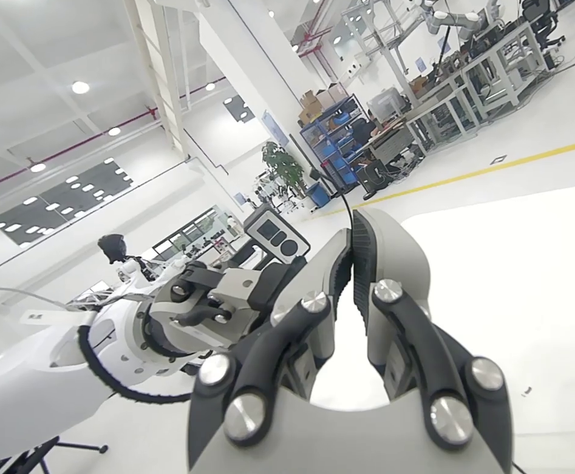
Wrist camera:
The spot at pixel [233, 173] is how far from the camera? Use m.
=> 6.772
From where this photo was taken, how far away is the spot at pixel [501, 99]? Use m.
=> 2.770
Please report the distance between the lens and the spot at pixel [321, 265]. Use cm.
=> 10.4
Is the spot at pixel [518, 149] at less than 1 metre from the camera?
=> No.
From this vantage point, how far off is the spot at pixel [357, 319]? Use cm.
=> 52.5
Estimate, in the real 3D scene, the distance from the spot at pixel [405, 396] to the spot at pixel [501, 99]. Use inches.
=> 163.5
